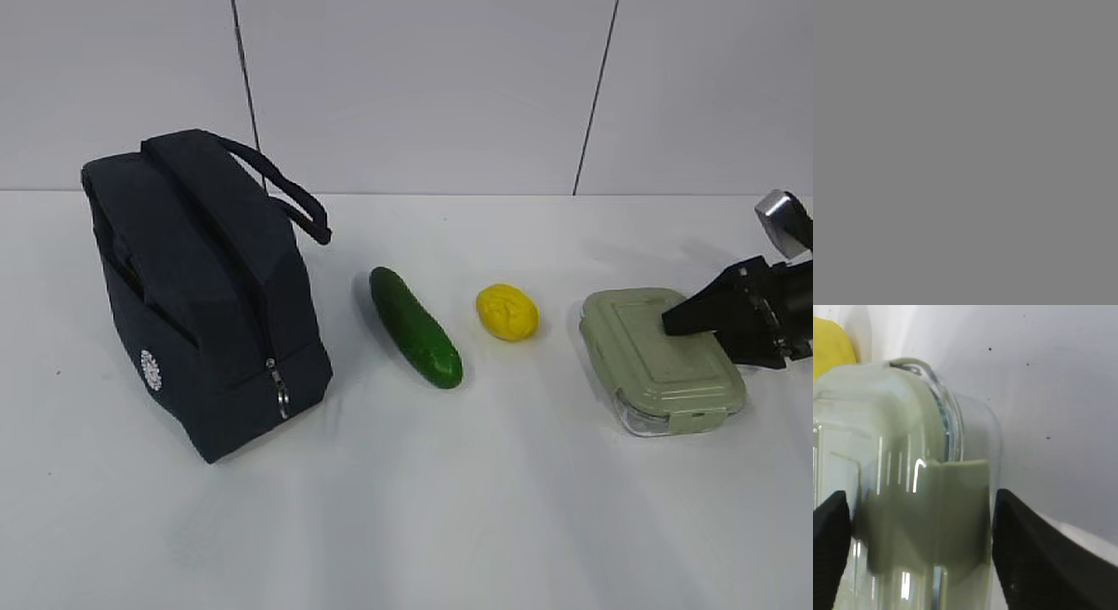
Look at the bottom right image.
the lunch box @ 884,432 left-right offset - left 1.2 centimeters
